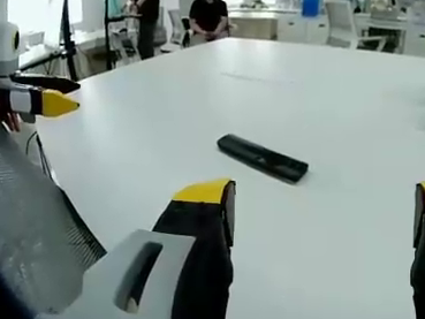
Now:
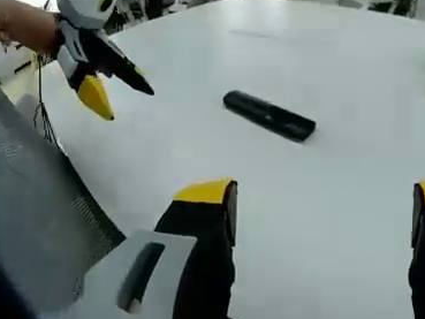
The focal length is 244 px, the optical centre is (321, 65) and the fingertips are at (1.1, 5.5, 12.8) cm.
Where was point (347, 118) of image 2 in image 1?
[339, 157]
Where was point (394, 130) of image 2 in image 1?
[385, 167]
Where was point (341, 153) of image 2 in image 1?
[334, 192]
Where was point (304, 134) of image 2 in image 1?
[297, 175]
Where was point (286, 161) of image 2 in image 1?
[279, 202]
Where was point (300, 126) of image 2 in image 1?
[292, 167]
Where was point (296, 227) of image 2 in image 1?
[292, 263]
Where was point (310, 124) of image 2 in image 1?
[302, 166]
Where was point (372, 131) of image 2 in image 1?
[364, 170]
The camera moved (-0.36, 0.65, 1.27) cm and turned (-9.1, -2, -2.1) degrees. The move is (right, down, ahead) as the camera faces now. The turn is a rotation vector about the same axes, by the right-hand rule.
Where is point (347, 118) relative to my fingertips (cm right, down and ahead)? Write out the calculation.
Same point in image 1: (339, 157)
Lens distortion: small
Without the rotation = (339, 157) rotated by (9.1, 2, 2.1) degrees = (344, 116)
Disparity in x = 344 - 347 = -3 px, too small to triangulate
Depth by eye ≈ 35.2 cm
Right of the camera = (x - centre x) * depth / focal length = (347 - 321) * 35.2 / 244 = 3.8 cm
Down from the camera = (y - centre y) * depth / focal length = (118 - 65) * 35.2 / 244 = 7.6 cm
Offset = (right, down, depth) - fingertips = (3.8, 7.6, 35.2) - (1.1, 5.5, 12.8) = (2.7, 2.1, 22.4) cm
Is that point where the fingertips would close? no
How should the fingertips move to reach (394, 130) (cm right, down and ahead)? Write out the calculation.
Same point in image 1: (385, 167)
Lens distortion: too large to triangulate
Depth by eye ≈ 32.9 cm
Right of the camera ≈ 10.4 cm
Down from the camera ≈ 9.3 cm
Offset = (right, down, depth) - fingertips = (10.4, 9.3, 32.9) - (1.1, 5.5, 12.8) = (9.3, 3.8, 20.1) cm
Is that point where the fingertips would close? no
